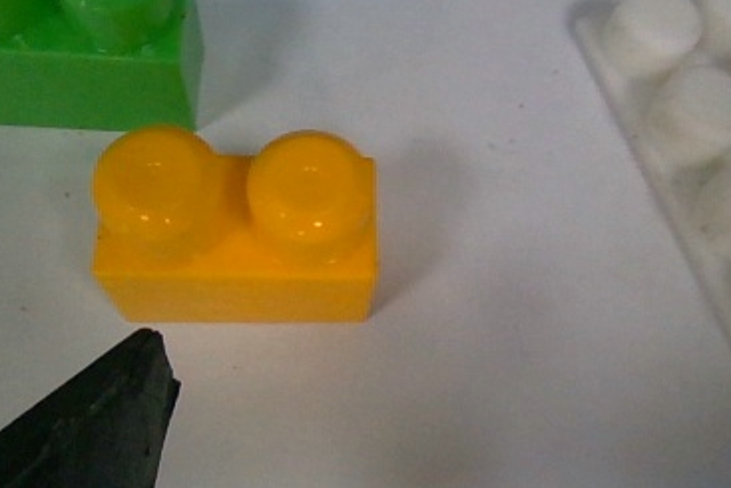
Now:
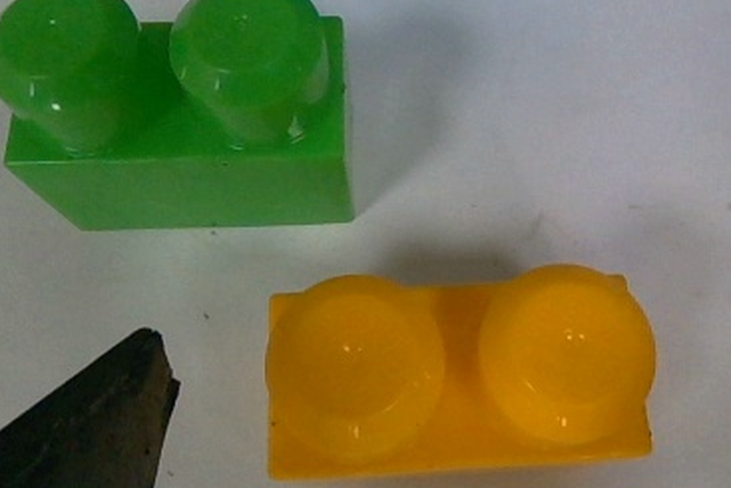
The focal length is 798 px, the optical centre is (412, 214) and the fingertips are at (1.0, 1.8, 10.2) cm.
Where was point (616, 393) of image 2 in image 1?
[336, 207]
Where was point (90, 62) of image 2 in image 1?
out of view
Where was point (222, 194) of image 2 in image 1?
[85, 92]
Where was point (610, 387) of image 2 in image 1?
[332, 203]
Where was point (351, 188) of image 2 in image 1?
[194, 105]
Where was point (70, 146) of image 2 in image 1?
out of view
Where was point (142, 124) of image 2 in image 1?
[25, 26]
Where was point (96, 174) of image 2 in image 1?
out of view
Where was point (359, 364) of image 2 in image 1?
[157, 176]
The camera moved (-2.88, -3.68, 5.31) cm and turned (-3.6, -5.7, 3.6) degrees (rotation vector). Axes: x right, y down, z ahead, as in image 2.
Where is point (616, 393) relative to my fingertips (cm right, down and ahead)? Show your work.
Match in image 1: (336, 207)
Lens distortion: small
With the camera's turn undone = (336, 207) rotated by (3.6, 5.7, -3.6) degrees = (414, 159)
Disparity in y = 159 - 393 = -234 px
Pixels from centre = 159 - 214 = -55 px
Depth = (focal length * move down - pixels from centre * move ahead) / disparity = (798 * (-3.68) - (-55) * 5.31) / (-234) = (-2936.64 - (-292.05)) / (-234) = -2644.59 / (-234) = 11.3 cm
Right of the camera = (x - centre x) * depth / focal length = (616 - 412) * 11.3 / 798 = 2.9 cm
Down from the camera = (y - centre y) * depth / focal length = (393 - 214) * 11.3 / 798 = 2.5 cm
Offset = (right, down, depth) - fingertips = (2.9, 2.5, 11.3) - (1.0, 1.8, 10.2) = (1.9, 0.7, 1.1) cm
Would the fingertips close on that exact spot? maybe
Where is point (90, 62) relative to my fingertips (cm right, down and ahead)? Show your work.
Match in image 1: out of view, so can't triangulate
Depth by eye: about 13.2 cm
Right of the camera = (x - centre x) * depth / focal length = (90 - 412) * 13.2 / 798 = -5.3 cm
Down from the camera = (y - centre y) * depth / focal length = (62 - 214) * 13.2 / 798 = -2.5 cm
Offset = (right, down, depth) - fingertips = (-5.3, -2.5, 13.2) - (1.0, 1.8, 10.2) = (-6.3, -4.3, 3.0) cm
Would the fingertips close on that exact spot? no
